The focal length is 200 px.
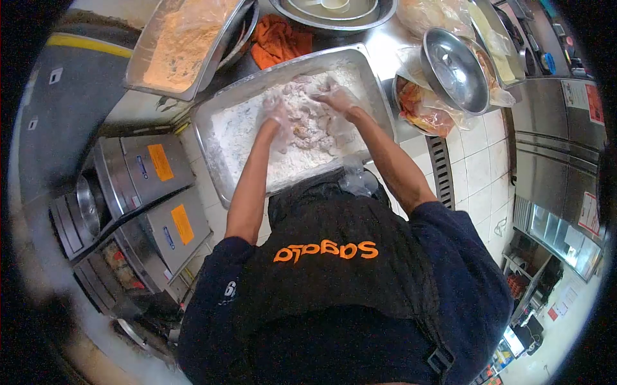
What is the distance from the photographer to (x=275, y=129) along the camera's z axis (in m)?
0.460

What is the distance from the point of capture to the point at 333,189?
384mm

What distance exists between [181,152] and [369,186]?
145.1 centimetres

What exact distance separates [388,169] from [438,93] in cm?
21.8

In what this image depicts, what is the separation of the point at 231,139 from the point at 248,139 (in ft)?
0.192

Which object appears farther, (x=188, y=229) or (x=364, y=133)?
(x=188, y=229)

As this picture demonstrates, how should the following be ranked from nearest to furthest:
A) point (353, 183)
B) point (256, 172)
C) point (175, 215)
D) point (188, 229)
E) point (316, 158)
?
point (353, 183) → point (256, 172) → point (316, 158) → point (175, 215) → point (188, 229)

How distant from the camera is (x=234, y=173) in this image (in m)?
0.599

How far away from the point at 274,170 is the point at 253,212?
0.711 feet

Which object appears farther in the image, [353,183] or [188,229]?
[188,229]

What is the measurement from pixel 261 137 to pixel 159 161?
97.3 cm

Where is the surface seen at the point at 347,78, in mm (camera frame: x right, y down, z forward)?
(109, -336, 521)

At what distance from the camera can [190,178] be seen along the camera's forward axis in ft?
4.054

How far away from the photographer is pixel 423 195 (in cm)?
33.1

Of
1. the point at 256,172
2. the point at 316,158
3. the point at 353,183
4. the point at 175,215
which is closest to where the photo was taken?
the point at 353,183

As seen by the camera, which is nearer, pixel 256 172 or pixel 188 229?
pixel 256 172

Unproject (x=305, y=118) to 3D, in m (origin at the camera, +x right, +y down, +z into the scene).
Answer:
(-0.016, -0.198, 0.521)

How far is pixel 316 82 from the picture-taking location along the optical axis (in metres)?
0.521

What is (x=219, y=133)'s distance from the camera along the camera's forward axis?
0.567 meters

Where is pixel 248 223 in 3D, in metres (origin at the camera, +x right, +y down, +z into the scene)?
(-0.128, 0.070, 0.390)

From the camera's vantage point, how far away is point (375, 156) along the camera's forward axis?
1.370 feet

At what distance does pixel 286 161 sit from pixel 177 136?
4.286 ft

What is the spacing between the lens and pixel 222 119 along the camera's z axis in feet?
1.830
